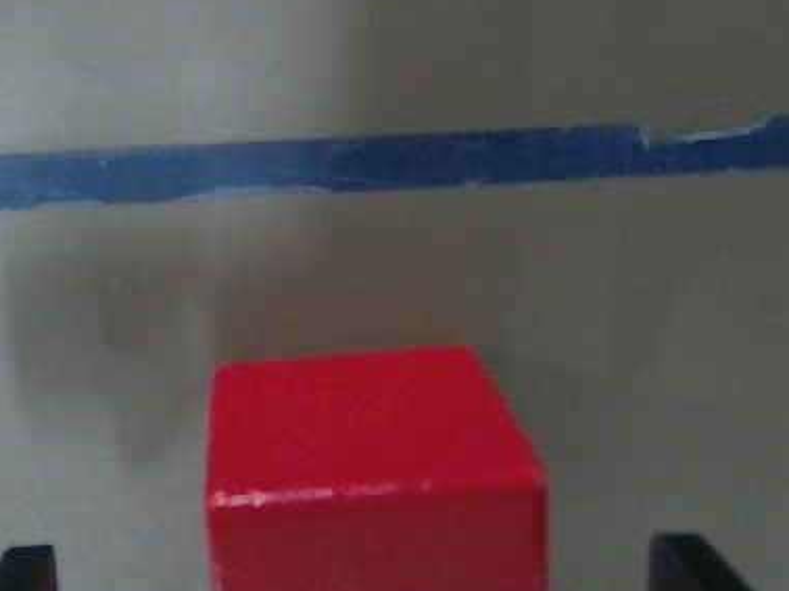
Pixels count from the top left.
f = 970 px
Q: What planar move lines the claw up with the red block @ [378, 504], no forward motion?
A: 3 mm to the right / 19 mm up
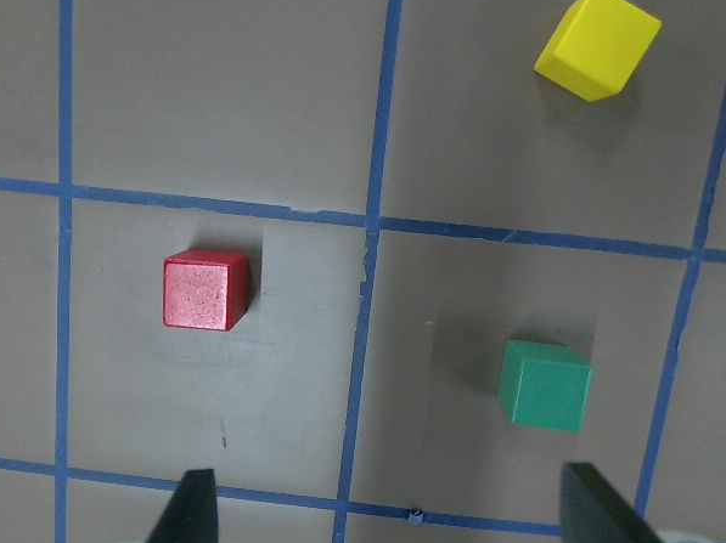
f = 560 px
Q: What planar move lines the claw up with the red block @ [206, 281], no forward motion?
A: 107 mm to the left / 28 mm up
